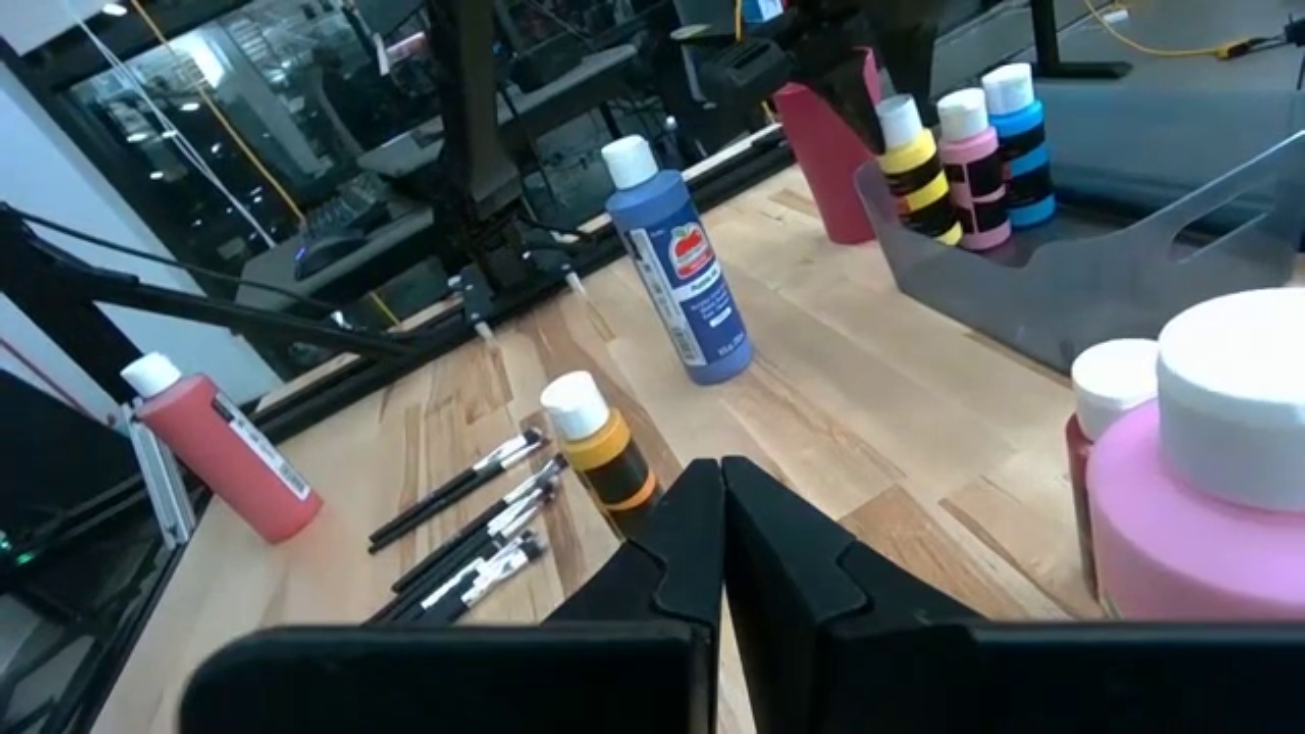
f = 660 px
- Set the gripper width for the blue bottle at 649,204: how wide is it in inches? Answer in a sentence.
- The blue bottle at 649,204 measures 1.8 in across.
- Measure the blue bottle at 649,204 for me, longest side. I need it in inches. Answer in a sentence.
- Measured along its longest side, the blue bottle at 649,204 is about 6.5 in.
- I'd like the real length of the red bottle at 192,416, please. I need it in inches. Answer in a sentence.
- The estimated length of the red bottle at 192,416 is 6.5 in.
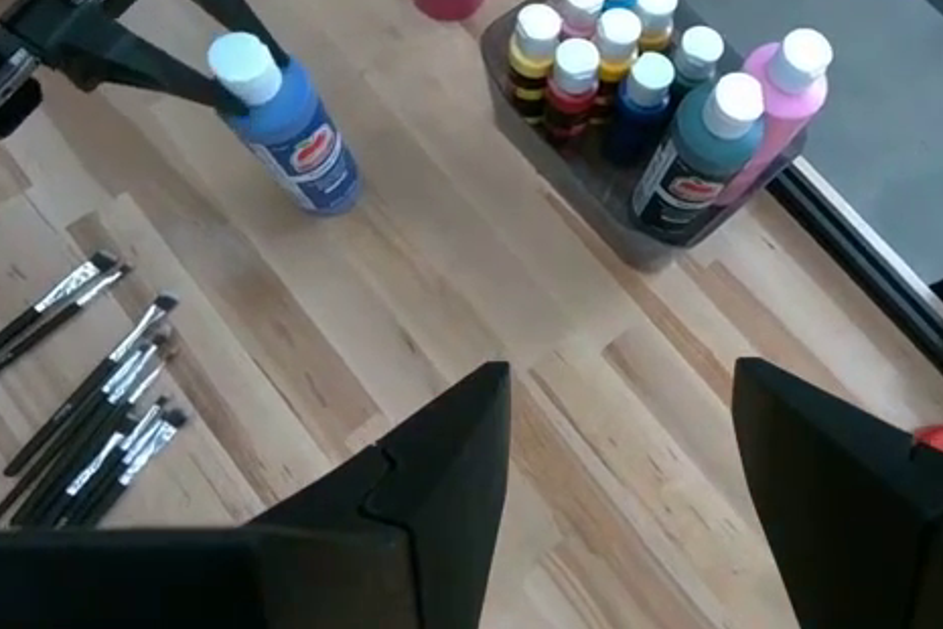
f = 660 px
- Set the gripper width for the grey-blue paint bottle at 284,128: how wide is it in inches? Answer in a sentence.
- The grey-blue paint bottle at 284,128 measures 1.7 in across.
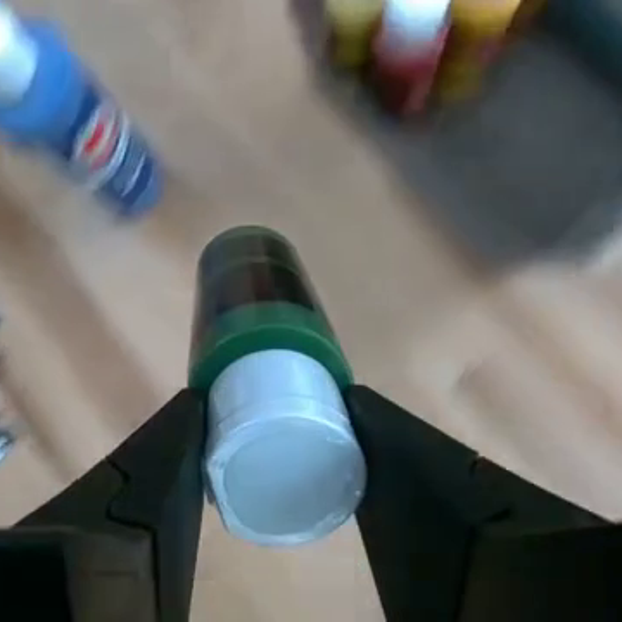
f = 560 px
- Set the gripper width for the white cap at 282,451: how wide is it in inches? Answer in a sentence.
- The white cap at 282,451 measures 0.9 in across.
